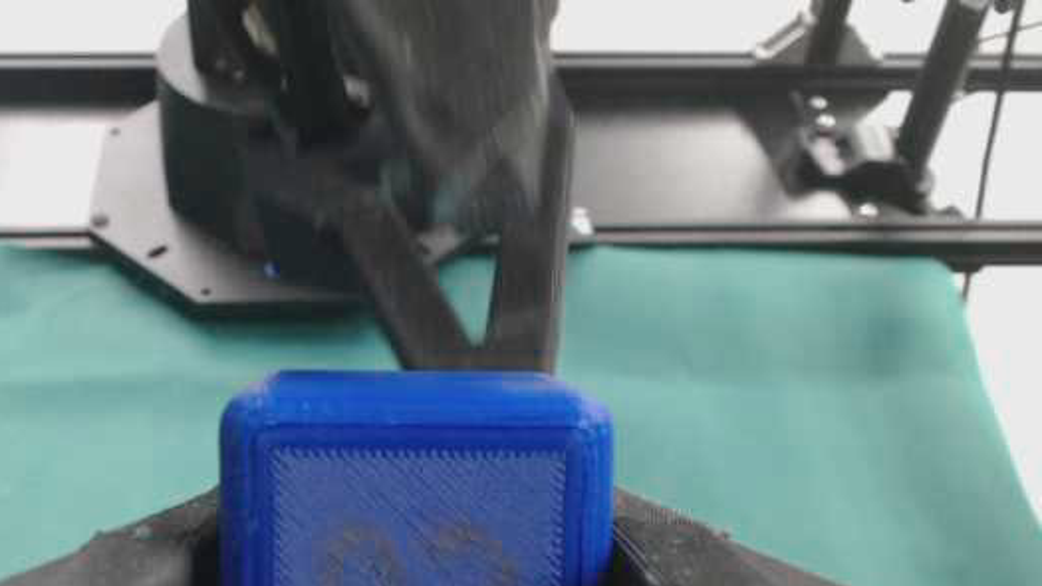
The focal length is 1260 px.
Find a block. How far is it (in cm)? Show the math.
Pixel: (413, 569)
Edge pixels: (221, 564), (608, 564)
Size in pixels = 608 - 221 = 387 px
Real size: about 4.1 cm
Depth = focal length * real size / size in pixels = 1260 * 4.1 / 387 = 13.3 cm
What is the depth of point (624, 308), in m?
0.603
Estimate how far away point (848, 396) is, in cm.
57.5
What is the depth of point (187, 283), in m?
0.583
